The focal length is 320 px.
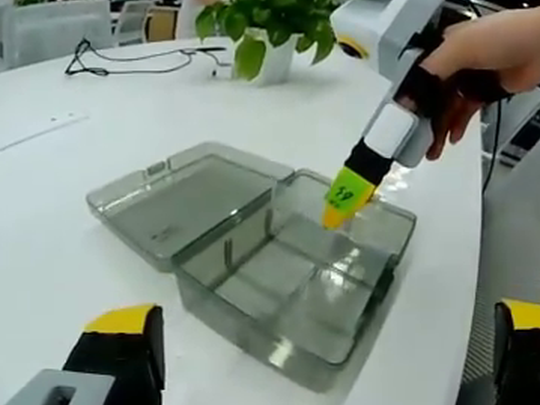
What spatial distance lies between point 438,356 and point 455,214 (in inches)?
8.20

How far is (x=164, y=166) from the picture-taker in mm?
299

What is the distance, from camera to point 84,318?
181mm

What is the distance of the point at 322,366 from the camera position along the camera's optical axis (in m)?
0.137

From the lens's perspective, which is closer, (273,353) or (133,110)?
(273,353)

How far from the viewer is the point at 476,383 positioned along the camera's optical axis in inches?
6.40

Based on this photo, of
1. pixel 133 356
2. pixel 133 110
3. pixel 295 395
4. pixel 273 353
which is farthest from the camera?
pixel 133 110

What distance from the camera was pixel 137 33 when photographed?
8.216ft

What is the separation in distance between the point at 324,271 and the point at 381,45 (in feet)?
0.569

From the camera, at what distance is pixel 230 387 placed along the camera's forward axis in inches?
6.38

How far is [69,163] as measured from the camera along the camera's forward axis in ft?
1.081

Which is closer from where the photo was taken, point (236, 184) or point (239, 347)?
point (239, 347)

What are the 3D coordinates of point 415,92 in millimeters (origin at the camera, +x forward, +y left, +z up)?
(167, -86, 66)

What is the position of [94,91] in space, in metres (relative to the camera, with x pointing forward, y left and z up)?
(0.546, 0.369, 0.209)

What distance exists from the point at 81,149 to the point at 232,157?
0.212 metres

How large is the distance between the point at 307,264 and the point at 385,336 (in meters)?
0.085

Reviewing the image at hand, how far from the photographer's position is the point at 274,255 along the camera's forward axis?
0.844ft

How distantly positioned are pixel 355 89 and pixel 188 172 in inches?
24.36

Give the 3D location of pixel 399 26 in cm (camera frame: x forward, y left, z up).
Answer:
(16.5, -7.9, 11.1)

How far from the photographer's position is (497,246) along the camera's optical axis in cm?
27.2

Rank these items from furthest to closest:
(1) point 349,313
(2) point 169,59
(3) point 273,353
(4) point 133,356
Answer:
(2) point 169,59 > (1) point 349,313 > (3) point 273,353 > (4) point 133,356

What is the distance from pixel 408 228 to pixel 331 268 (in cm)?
7.0

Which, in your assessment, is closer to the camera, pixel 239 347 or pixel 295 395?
pixel 295 395
